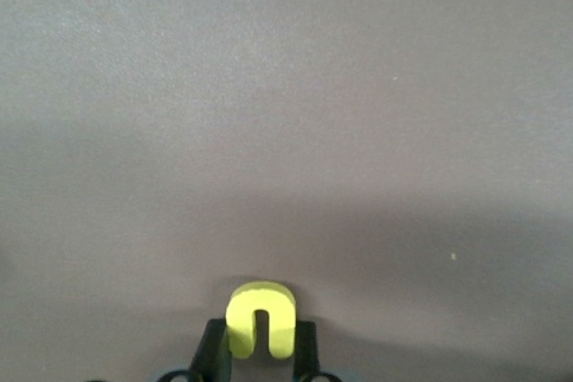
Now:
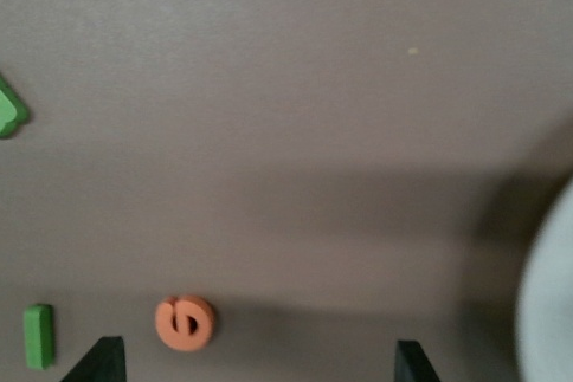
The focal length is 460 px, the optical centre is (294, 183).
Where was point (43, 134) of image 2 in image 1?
[3, 290]
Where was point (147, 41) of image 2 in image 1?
[141, 202]
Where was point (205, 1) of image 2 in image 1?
[215, 165]
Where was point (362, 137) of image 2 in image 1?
[383, 340]
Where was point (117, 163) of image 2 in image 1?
[89, 335]
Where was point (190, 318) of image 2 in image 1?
out of view
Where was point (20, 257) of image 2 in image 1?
out of view
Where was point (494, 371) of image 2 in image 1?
out of view
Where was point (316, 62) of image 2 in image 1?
[338, 249]
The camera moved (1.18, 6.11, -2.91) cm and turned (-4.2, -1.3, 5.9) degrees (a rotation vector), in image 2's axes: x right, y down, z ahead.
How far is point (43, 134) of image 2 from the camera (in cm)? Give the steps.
Match in image 1: (3, 290)
Lens distortion: small
With the camera's turn undone = (3, 290) rotated by (4.2, 1.3, -5.9) degrees = (32, 282)
Disparity in y = 282 − 134 = 148 px
Pixels from centre = 282 − 183 = 99 px
Depth = (focal length × move down − pixels from centre × move ahead) / disparity = (460 × 6.11 − 99 × (-2.91)) / 148 = (2810.6 − (-288.09)) / 148 = 3098.69 / 148 = 20.9 cm
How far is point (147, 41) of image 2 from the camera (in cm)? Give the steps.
Match in image 1: (141, 202)
Lens distortion: small
With the camera's turn undone = (141, 202) rotated by (4.2, 1.3, -5.9) degrees = (154, 183)
Disparity in y = 183 − 41 = 142 px
Pixels from centre = 183 − 183 = 0 px
Depth = (focal length × move down − pixels from centre × move ahead) / disparity = (460 × 6.11 − 0 × (-2.91)) / 142 = (2810.6 − 0) / 142 = 2810.6 / 142 = 19.8 cm
